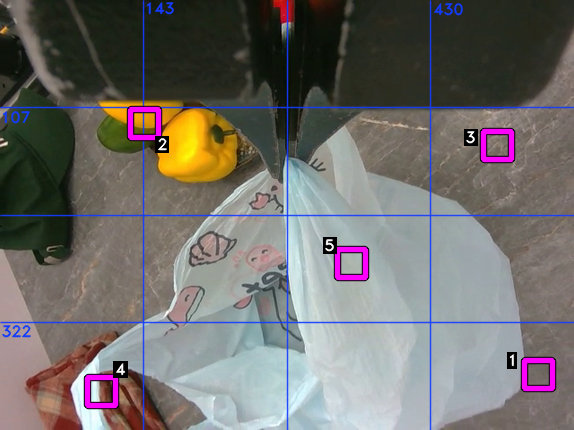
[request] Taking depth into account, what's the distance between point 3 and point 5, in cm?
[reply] 26.6
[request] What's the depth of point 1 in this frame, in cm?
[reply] 32.7
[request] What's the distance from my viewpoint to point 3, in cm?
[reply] 31.7
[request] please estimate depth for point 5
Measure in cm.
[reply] 13.0
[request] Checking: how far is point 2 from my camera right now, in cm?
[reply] 36.2
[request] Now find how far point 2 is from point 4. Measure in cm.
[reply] 44.0
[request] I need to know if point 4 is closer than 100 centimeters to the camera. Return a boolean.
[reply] True
